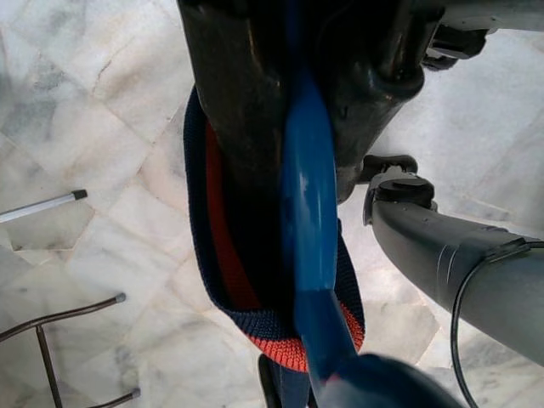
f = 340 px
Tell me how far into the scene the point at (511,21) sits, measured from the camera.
about 261mm
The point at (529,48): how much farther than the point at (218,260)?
about 617mm
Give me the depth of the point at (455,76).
about 734mm
